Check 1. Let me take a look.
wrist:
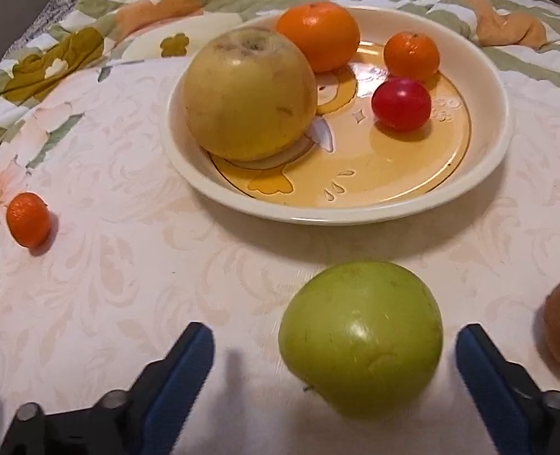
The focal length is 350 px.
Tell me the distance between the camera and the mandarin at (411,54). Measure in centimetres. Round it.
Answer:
18 cm
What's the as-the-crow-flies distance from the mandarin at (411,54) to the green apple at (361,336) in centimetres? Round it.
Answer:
18 cm
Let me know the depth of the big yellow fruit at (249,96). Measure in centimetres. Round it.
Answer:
14 cm
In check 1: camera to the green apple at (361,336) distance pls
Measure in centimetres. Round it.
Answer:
9 cm
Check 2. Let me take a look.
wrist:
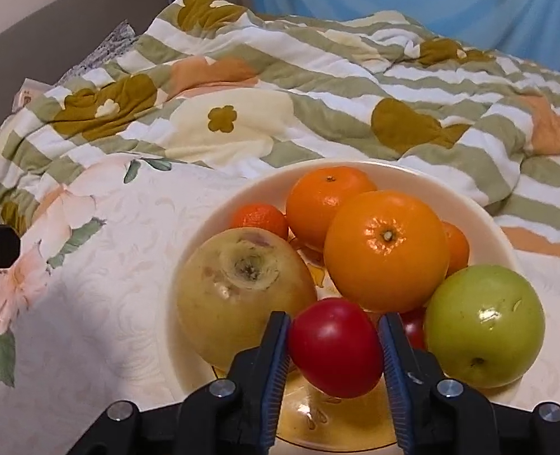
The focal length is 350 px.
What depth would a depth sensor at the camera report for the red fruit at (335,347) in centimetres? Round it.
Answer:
10 cm
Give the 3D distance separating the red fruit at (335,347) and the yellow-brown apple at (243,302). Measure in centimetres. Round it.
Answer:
5 cm
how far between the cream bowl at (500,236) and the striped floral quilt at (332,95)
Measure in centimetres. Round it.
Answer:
58 cm
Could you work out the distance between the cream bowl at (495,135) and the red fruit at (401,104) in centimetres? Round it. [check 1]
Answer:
5 cm
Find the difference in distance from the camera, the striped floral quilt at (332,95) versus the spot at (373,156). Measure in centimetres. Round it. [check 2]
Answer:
10 cm
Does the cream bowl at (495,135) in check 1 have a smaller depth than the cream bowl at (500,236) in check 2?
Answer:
yep
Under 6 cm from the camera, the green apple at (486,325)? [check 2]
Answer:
nope
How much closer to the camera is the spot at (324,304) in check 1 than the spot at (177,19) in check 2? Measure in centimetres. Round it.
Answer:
82 cm
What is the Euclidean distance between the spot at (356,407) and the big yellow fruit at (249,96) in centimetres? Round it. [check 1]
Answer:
13 cm
